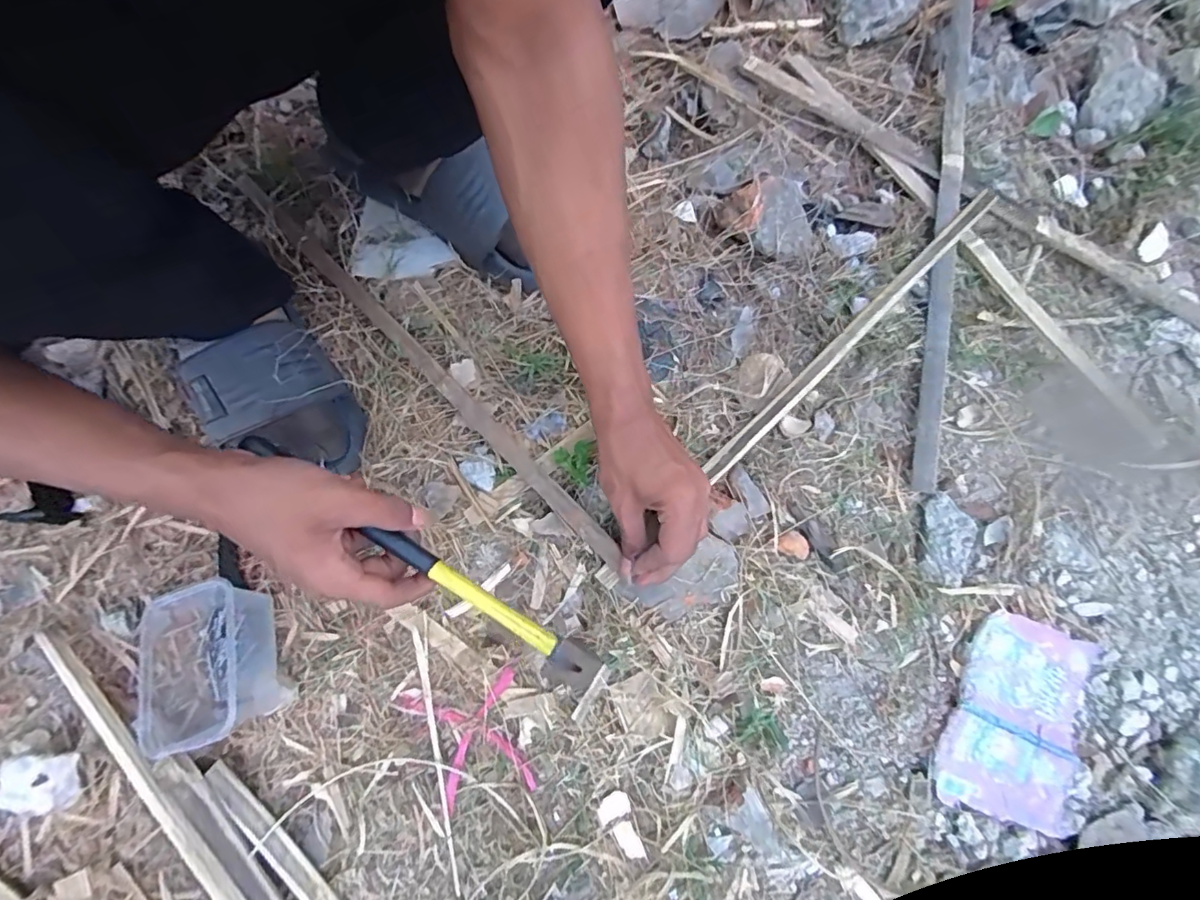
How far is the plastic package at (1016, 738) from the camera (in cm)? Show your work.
Opposite edges: (1054, 628), (996, 819)
Actual size ≈ 16.1 cm
Size in pixels = √((1054 - 996)² + (819 - 628)²) = 200 px
Focal length ≈ 540 px
Depth = focal length · actual size / size in pixels = 540 · 16.1 / 200 = 43.5 cm
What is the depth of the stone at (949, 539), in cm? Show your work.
Opposite edges: (946, 493), (942, 586)
Actual size ≈ 7.9 cm
Size in pixels = √((946 - 942)² + (586 - 493)²) = 93 px
Depth = focal length · actual size / size in pixels = 540 · 7.9 / 93 = 45.9 cm
